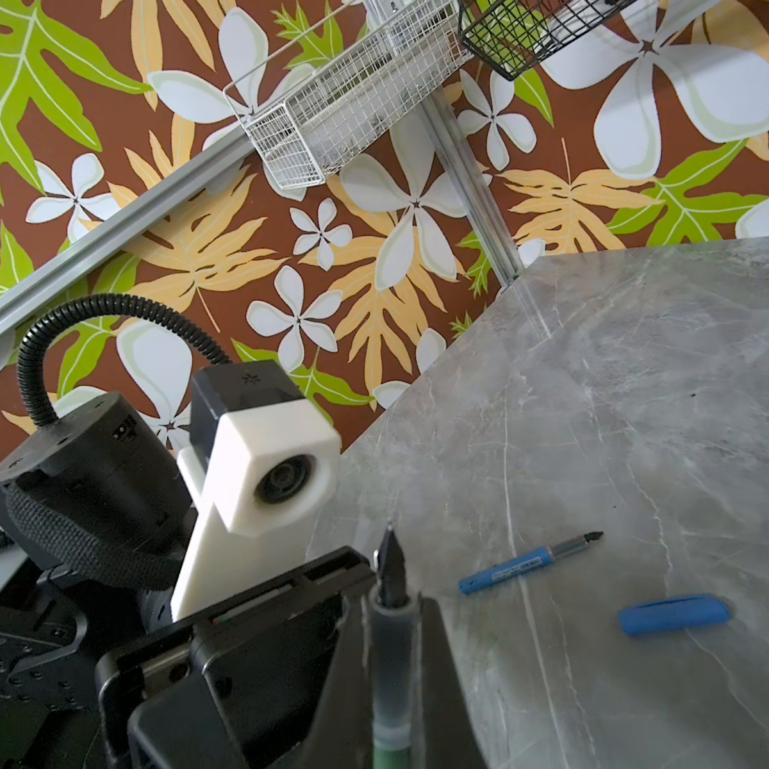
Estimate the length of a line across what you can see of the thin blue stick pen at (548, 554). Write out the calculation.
True size ≈ 12.1 cm
Edges: (459, 588), (602, 534)
Apparent size = √((602 − 459)² + (588 − 534)²) = 153 px
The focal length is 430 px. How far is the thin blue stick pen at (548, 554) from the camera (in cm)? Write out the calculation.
Depth = focal length × true size / apparent size = 430 × 12.1 / 153 = 34.0 cm
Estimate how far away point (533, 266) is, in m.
0.74
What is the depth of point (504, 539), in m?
0.38
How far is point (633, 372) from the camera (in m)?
0.44
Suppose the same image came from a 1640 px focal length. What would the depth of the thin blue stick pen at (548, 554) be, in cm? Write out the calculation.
Depth = focal length × true size / apparent size = 1640 × 12.1 / 153 = 129.7 cm
